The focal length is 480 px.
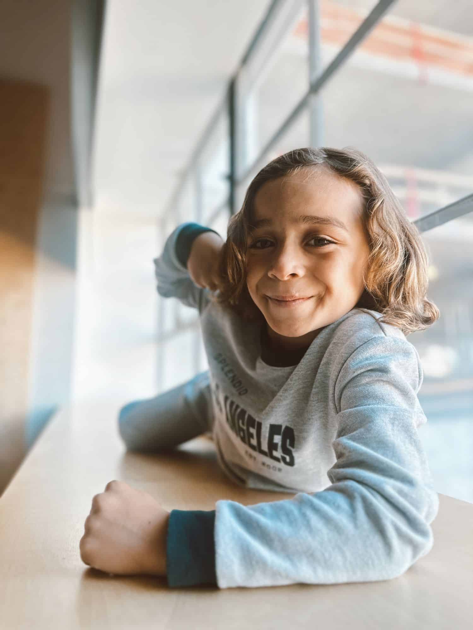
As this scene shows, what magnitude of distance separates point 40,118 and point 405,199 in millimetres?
1792

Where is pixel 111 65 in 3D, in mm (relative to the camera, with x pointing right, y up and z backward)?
(-609, 1219, -2332)

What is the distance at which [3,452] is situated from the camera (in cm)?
211

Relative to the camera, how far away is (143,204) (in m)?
4.29

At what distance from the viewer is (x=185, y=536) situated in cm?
41

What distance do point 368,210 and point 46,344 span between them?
95.9 inches

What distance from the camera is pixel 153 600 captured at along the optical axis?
1.32ft

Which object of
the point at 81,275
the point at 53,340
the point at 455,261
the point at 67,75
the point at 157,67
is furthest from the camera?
the point at 81,275

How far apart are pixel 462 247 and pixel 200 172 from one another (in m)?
2.57

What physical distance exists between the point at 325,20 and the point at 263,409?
1.44 metres

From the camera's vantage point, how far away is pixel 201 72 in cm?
240

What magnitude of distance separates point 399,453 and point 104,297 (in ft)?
14.1

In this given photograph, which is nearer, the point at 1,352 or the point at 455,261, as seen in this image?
the point at 455,261

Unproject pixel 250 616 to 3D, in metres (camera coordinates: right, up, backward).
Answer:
(0.01, -0.24, -0.38)

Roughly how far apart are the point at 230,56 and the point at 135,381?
9.84 ft

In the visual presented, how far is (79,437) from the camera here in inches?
61.8

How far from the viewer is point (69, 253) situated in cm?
329

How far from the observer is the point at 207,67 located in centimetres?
236

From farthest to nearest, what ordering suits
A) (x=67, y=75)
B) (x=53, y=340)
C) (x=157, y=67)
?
(x=53, y=340)
(x=157, y=67)
(x=67, y=75)

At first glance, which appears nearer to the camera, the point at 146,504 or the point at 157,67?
the point at 146,504

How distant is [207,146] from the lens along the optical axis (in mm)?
3051

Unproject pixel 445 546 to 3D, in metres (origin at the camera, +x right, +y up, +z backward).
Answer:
(0.24, -0.27, -0.56)

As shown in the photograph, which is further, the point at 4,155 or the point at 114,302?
the point at 114,302
